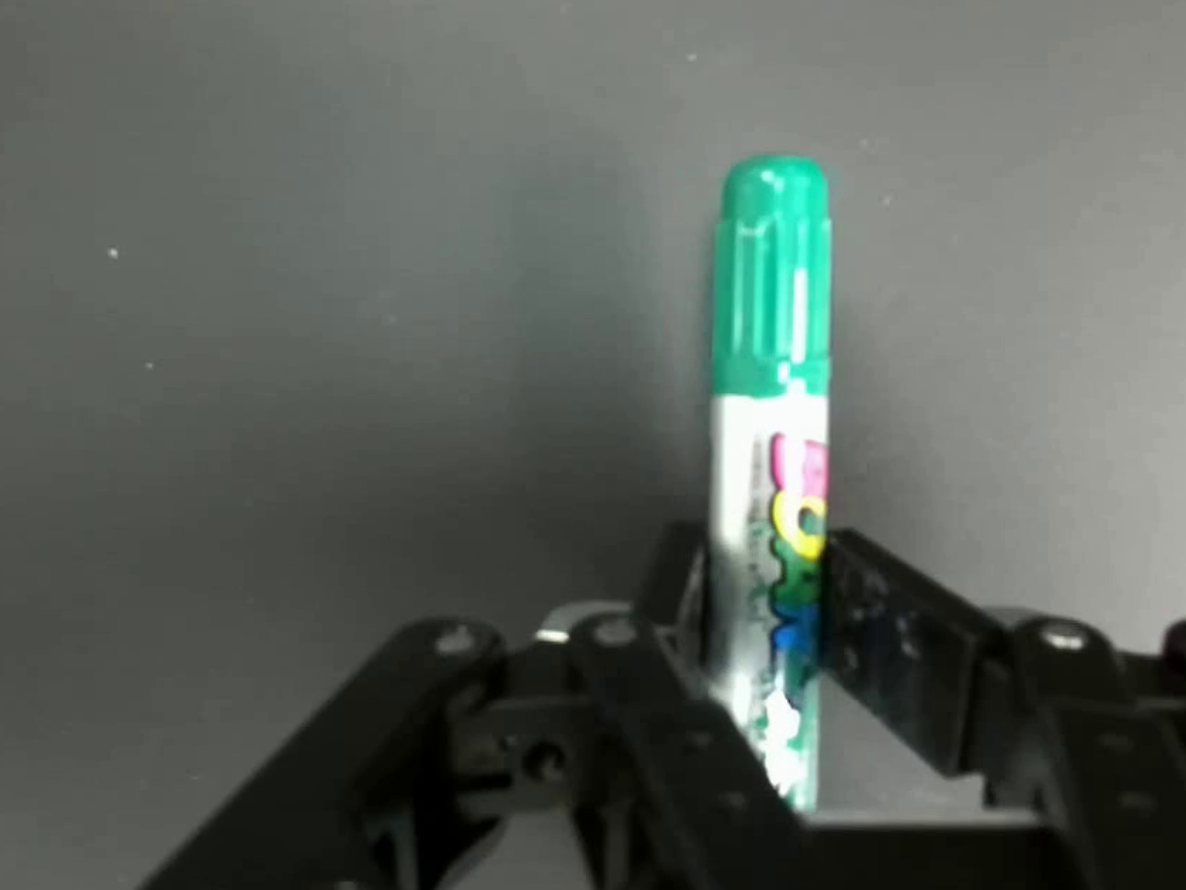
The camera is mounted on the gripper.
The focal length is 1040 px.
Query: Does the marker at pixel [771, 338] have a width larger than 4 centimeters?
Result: No.
